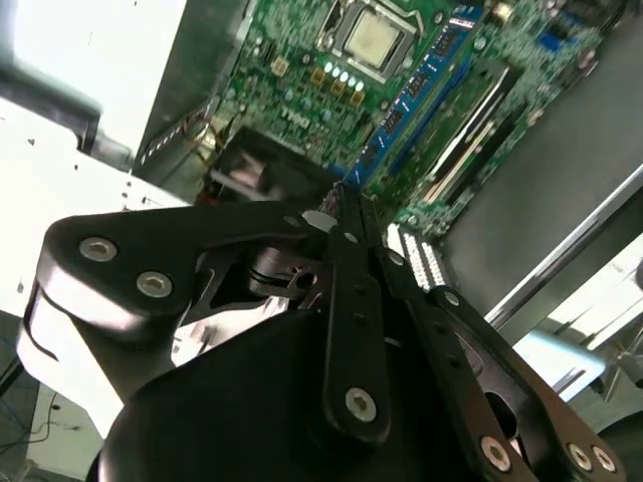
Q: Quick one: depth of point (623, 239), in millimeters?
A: 215
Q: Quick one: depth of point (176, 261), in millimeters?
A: 83
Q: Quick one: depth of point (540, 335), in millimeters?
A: 457
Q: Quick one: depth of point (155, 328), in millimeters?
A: 72
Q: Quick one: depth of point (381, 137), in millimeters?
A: 169
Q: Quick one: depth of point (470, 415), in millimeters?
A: 73
